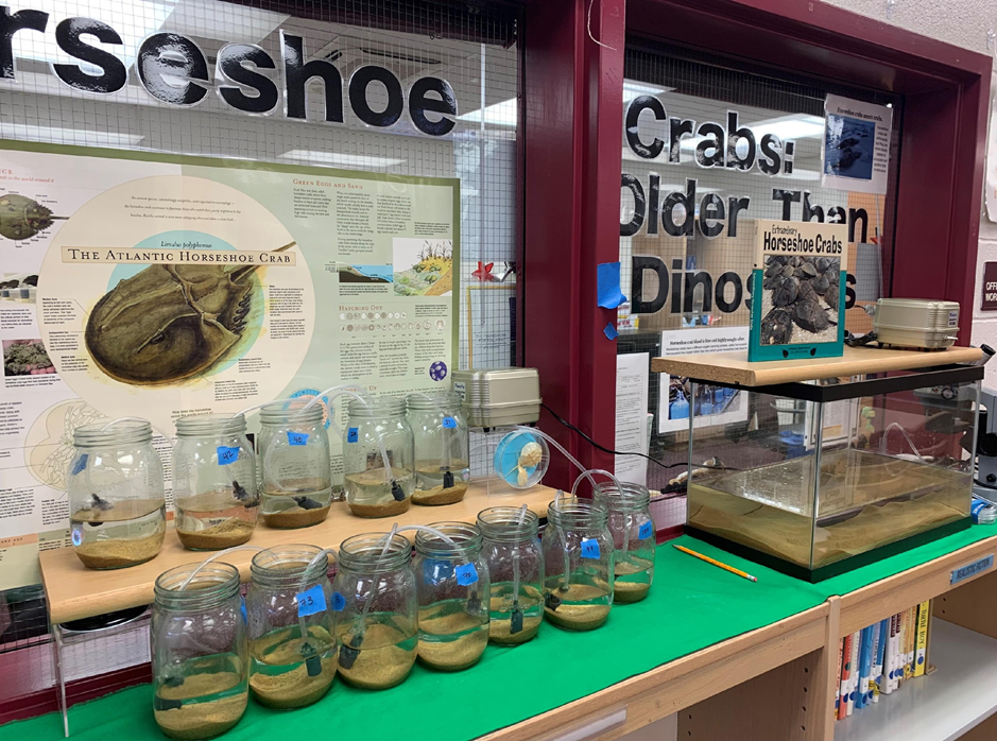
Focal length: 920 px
Can you tell how far the glass jar seen at column 199, row 652 is from the camera? Round it. Tell me briefly.
1.0 meters.
Can you tell how far the glass aquarium tank is from the camera? Round it. Tell me briefly.
1.4 meters.
Can you tell how far the yellow pencil is from the camera? Round it. Tell me briefly.
1.4 meters.
